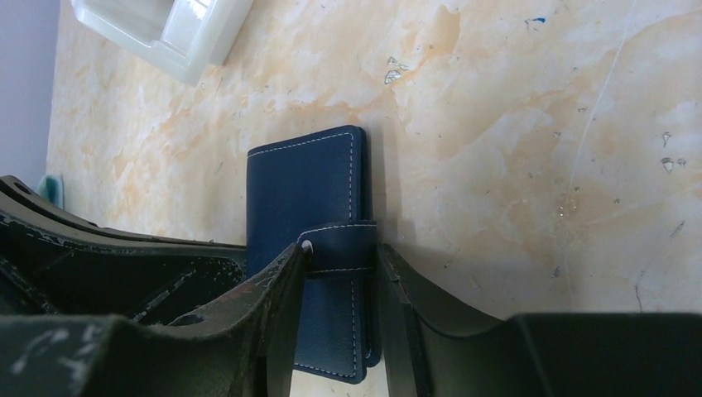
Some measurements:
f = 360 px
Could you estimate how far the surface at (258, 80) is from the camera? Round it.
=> 22 centimetres
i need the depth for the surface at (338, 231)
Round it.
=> 14 centimetres
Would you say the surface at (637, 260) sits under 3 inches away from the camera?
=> No
